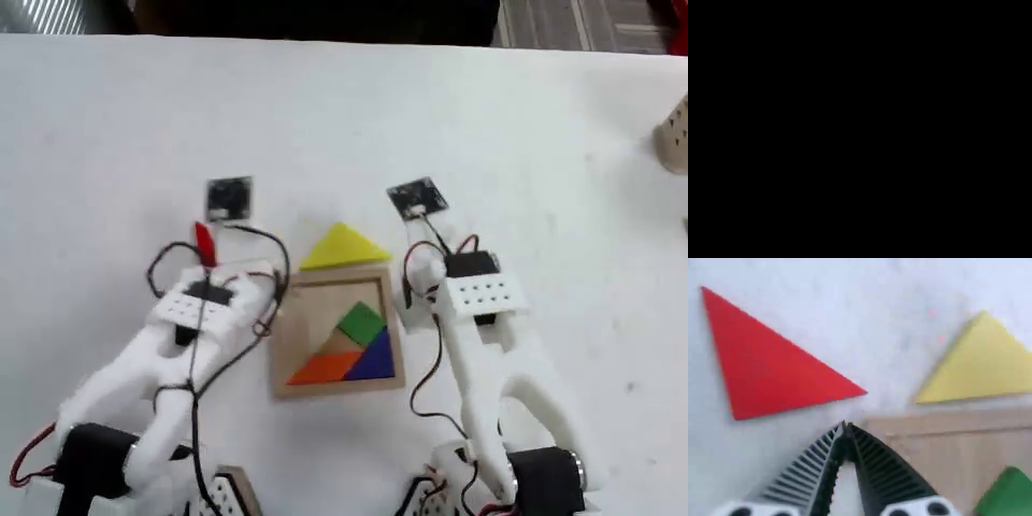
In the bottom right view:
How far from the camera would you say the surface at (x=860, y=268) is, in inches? 5.5 inches
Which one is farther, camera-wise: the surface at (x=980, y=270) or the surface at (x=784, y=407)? the surface at (x=980, y=270)
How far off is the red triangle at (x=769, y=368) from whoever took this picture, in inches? 4.7 inches
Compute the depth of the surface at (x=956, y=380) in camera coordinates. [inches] 5.4 inches
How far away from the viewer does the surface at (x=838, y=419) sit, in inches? 5.2 inches
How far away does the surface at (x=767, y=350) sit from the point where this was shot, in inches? 4.7 inches
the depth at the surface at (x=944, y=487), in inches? 5.4 inches
